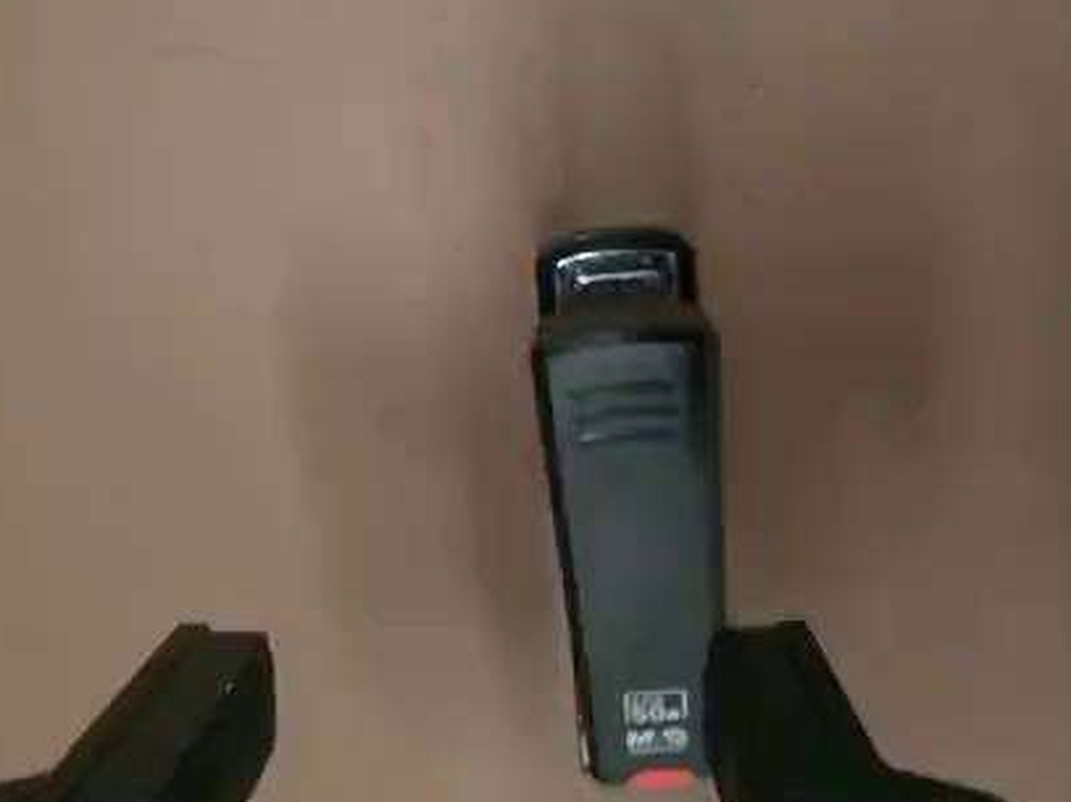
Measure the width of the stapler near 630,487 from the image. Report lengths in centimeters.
3 centimeters

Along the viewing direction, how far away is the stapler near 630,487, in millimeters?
190 millimeters

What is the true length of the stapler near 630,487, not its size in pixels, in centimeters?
12 centimeters

